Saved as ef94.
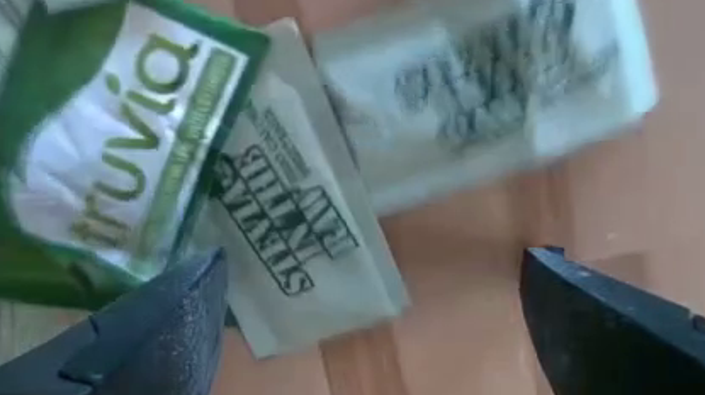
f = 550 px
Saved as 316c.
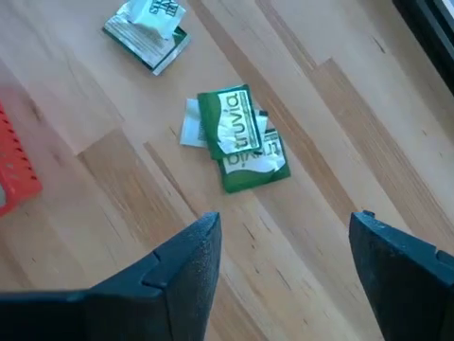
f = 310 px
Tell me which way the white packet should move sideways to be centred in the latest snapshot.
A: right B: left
A: right
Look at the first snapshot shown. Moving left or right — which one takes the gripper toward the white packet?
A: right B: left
A: right
